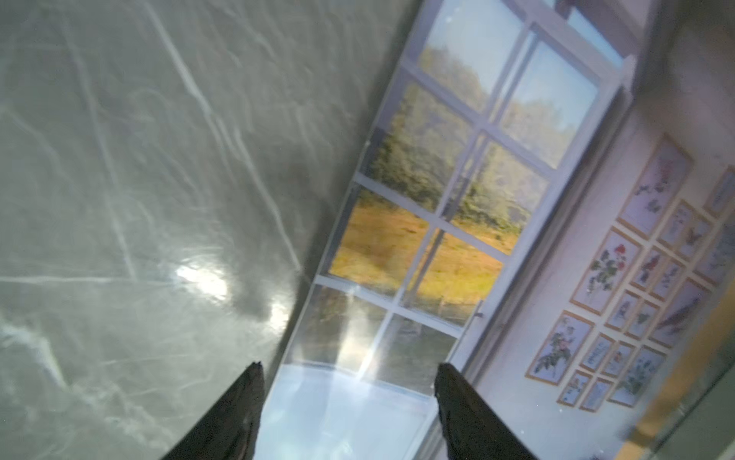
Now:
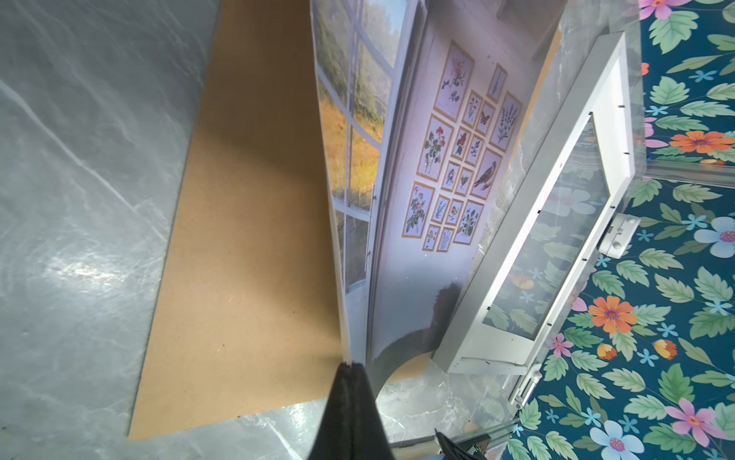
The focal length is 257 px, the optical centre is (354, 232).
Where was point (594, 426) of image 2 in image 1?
out of view
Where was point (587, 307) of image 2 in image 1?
out of view
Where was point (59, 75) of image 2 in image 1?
[312, 189]
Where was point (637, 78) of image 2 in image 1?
out of view
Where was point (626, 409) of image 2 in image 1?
out of view
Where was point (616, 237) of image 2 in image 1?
out of view
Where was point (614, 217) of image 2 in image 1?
out of view
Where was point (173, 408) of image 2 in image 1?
out of view
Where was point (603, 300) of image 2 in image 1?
out of view
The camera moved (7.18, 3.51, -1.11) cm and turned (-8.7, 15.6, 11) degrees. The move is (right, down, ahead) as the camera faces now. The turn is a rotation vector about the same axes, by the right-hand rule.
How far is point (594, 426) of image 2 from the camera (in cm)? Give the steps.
Match in image 1: out of view, so can't triangulate
Depth by eye: about 63.6 cm
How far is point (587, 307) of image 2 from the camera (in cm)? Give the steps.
Match in image 1: out of view, so can't triangulate
Depth by eye: about 69.8 cm
